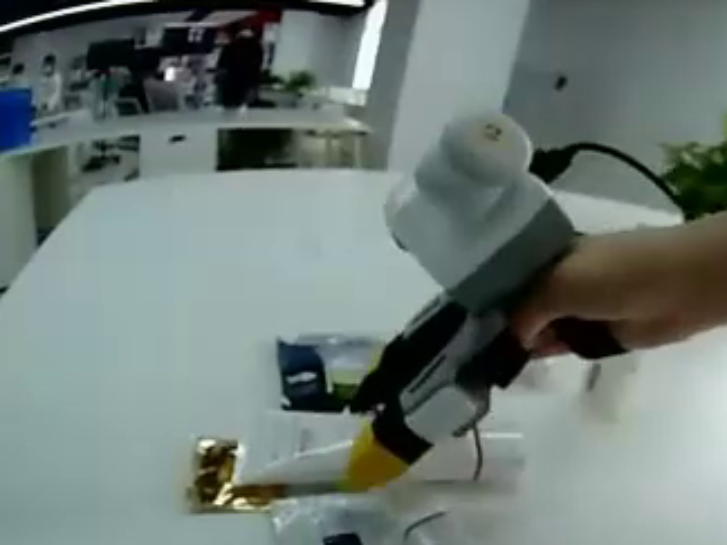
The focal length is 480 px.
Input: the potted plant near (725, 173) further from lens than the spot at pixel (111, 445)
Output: yes
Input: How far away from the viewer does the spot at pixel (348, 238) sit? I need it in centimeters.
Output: 69.8 cm
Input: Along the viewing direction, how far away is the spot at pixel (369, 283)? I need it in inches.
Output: 21.9 in
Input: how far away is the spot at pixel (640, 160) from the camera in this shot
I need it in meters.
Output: 2.461 m
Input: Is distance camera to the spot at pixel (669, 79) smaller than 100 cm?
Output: no
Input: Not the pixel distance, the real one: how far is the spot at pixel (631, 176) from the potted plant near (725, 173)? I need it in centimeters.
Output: 192.1 cm
